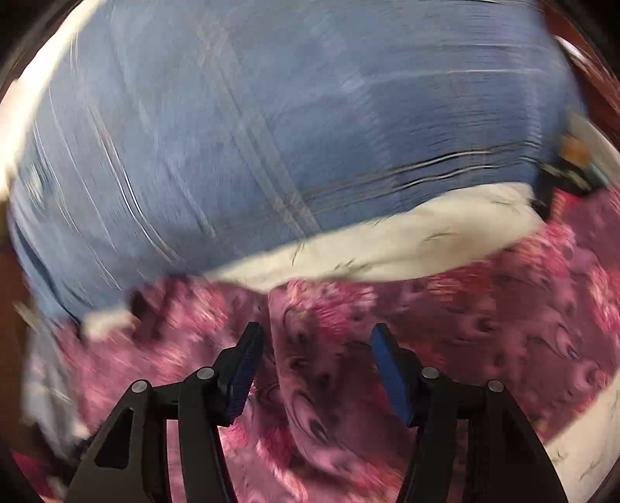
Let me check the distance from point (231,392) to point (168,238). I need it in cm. 16.5
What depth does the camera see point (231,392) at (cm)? 7.0
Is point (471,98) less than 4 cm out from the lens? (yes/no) No
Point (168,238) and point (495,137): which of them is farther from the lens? point (168,238)
